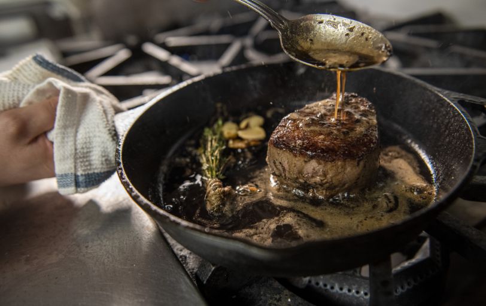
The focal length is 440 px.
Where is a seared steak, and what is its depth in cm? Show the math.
Location: (326, 147)
Edge pixels: (271, 167), (376, 129)
Span in the image = sqrt((376 - 271)**2 + (167 - 129)**2) = 112 px
Physical span ~ 9.1 cm
Depth = focal length * physical span / span in the image = 440 * 9.1 / 112 = 35.8 cm
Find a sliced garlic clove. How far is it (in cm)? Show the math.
Location: (252, 133)
Edge pixels: (237, 133), (265, 133)
Span in the image = 265 - 237 = 28 px
Physical span ~ 2.7 cm
Depth = focal length * physical span / span in the image = 440 * 2.7 / 28 = 42.4 cm
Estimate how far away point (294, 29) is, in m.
0.393
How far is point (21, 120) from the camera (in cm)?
35.5
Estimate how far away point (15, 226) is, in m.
0.374
